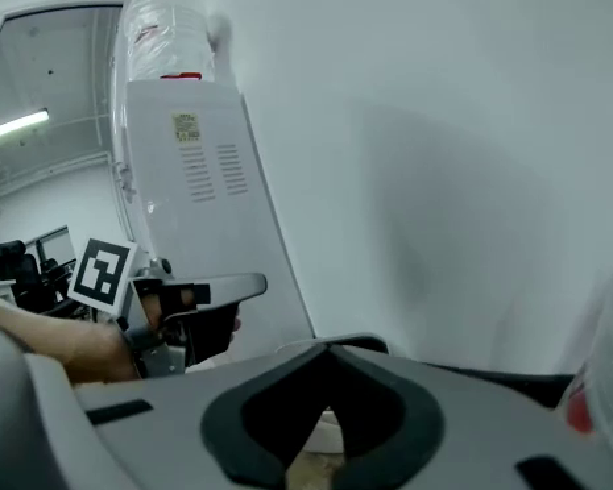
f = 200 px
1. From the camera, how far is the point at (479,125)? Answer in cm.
approx. 17.6 cm
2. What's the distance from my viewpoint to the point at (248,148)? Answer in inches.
approx. 18.0 in
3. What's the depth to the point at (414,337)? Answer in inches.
approx. 13.5 in
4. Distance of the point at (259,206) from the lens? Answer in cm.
approx. 47.6 cm
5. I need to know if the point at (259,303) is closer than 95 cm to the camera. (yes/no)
yes
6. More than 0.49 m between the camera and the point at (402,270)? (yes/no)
no
